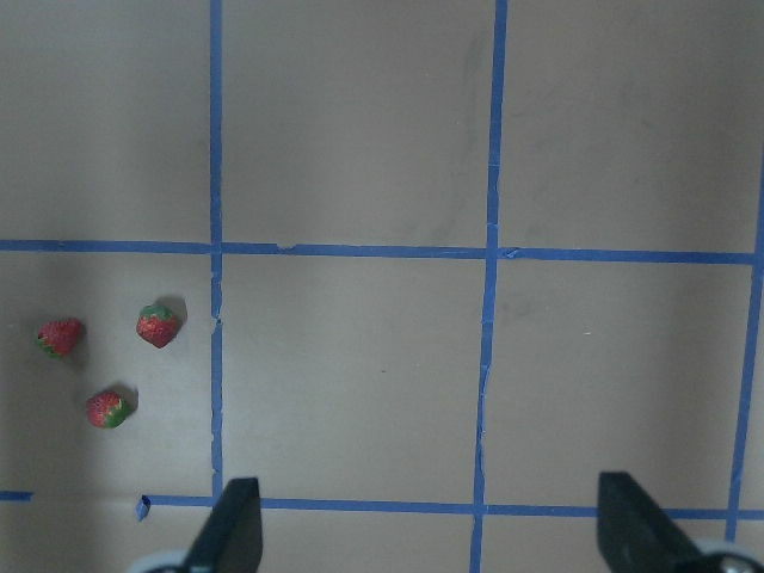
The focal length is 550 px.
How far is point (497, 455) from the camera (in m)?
0.506
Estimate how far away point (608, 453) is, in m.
0.505
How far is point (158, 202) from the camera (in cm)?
48.4
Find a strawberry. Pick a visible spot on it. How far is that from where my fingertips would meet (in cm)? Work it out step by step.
Where the fingertips would meet: pixel (425, 488), depth ≈ 16.0 cm
Strawberry: pixel (158, 327), depth ≈ 46.8 cm
Forward = object depth - fingertip depth = 46.8 - 16.0 = 30.8 cm
Right of the fingertips ≈ -20.3 cm
Down from the fingertips ≈ -2.5 cm
Total distance = √(forward² + right² + down²) = √(30.8² + (-20.3)² + (-2.5)²) = 37.0 cm
